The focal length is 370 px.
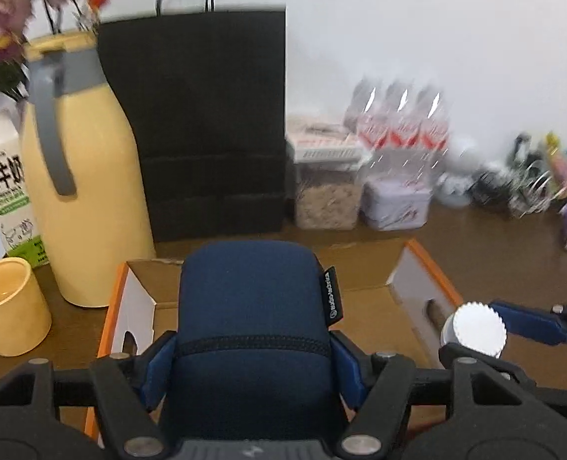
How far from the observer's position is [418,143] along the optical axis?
1.999 feet

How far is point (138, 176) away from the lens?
0.40 metres

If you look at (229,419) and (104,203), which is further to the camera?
(104,203)

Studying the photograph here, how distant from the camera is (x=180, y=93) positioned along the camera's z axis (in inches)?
17.60

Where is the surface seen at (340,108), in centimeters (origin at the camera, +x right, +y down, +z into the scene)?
(10.0, -21.0, 61.0)

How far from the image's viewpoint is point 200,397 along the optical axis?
112 millimetres

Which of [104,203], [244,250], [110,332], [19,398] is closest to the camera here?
[19,398]

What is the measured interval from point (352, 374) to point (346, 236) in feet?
1.51

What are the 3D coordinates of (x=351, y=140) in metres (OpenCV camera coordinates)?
(0.094, -0.123, 0.493)

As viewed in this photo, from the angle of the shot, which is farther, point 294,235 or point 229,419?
point 294,235

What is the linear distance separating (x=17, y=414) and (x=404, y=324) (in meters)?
0.40

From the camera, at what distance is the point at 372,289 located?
449 mm

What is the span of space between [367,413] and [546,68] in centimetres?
90.1

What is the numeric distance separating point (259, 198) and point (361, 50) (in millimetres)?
308

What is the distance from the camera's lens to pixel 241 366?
0.12 m

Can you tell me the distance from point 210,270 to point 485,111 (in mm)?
730

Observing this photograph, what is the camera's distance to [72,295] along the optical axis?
15.36 inches

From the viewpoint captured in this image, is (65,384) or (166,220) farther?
(166,220)

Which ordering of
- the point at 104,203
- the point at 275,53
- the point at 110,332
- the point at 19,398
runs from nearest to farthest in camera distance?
the point at 19,398, the point at 110,332, the point at 104,203, the point at 275,53

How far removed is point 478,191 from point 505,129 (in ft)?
0.54

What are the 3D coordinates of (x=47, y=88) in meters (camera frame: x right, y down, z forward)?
(-0.195, -0.122, 0.248)

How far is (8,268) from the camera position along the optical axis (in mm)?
351

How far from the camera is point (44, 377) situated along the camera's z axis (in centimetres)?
7.4
